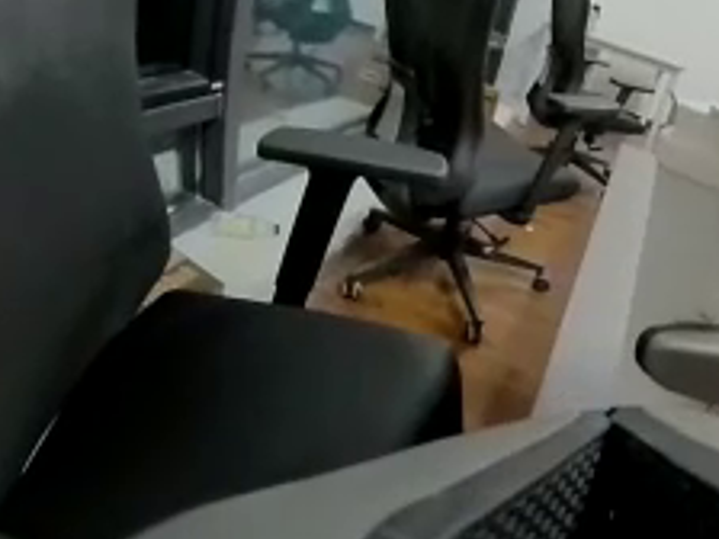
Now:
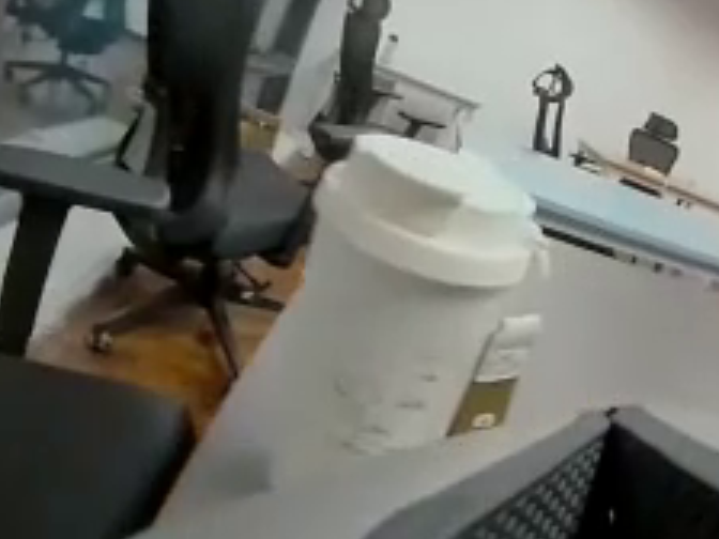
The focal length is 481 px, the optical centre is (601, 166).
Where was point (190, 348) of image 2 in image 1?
[432, 295]
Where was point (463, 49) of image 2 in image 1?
[665, 14]
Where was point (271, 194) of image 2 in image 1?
[509, 159]
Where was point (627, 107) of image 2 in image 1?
out of view
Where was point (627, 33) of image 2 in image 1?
out of view
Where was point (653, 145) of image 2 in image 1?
out of view
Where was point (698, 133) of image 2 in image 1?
out of view
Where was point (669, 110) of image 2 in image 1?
out of view
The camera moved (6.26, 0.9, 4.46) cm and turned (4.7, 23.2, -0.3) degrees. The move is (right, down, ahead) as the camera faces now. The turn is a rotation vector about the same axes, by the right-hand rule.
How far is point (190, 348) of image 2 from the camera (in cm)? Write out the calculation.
Same point in image 1: (432, 295)
Lens distortion: too large to triangulate
Estimated depth ~ 104.7 cm
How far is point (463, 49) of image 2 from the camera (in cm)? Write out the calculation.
Same point in image 1: (665, 14)
Lens distortion: small
Without the rotation = (665, 14) rotated by (-4.7, -23.2, 0.3) degrees = (468, 53)
Parallax in x = 468 - 463 = 5 px, too small to triangulate
Estimated depth ~ 395.1 cm
